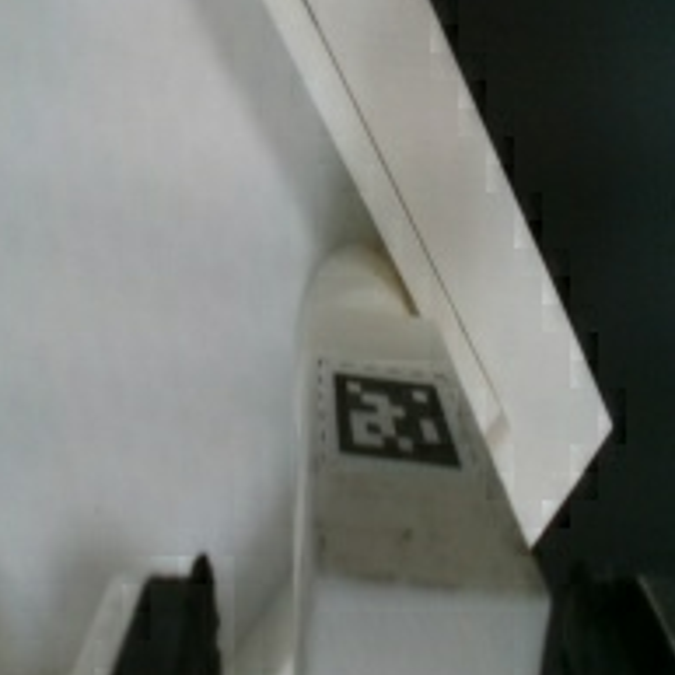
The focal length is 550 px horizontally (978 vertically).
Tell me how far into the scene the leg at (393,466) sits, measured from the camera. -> 0.088 m.
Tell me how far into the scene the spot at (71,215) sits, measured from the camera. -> 0.152 m.
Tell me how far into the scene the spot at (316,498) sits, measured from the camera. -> 0.080 m.
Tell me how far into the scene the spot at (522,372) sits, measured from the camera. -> 0.142 m.
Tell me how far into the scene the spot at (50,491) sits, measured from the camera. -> 0.166 m.
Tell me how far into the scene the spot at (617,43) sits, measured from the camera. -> 0.154 m.
